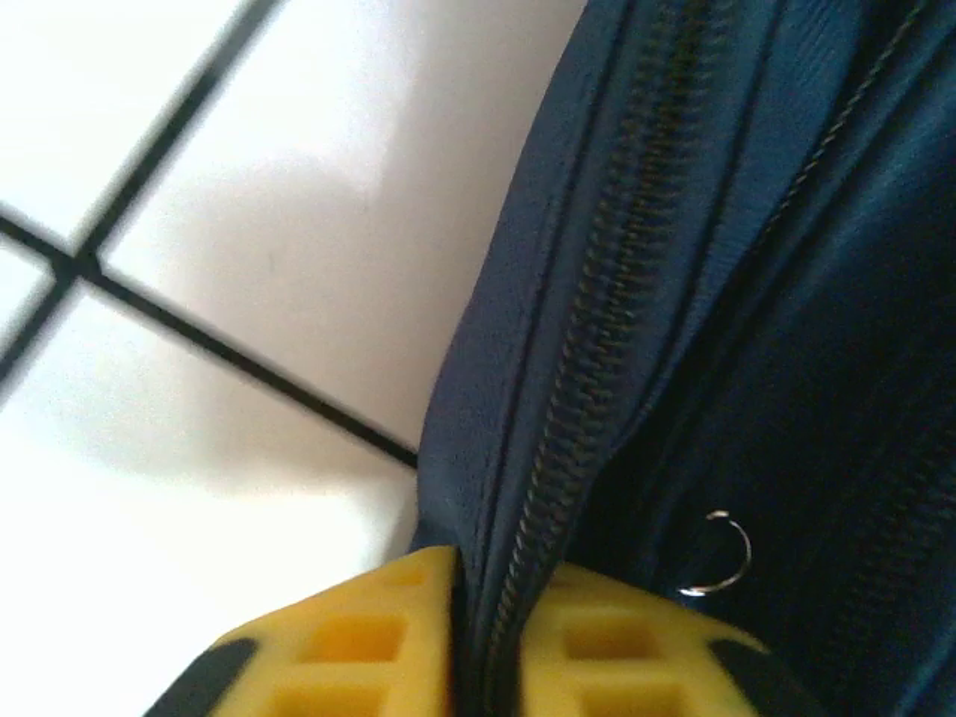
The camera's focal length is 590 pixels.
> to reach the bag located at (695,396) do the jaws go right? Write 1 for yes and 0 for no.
1
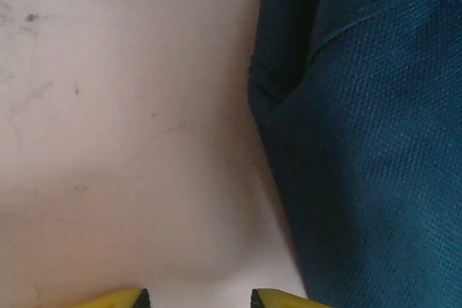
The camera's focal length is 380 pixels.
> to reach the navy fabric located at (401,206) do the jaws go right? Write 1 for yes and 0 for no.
1
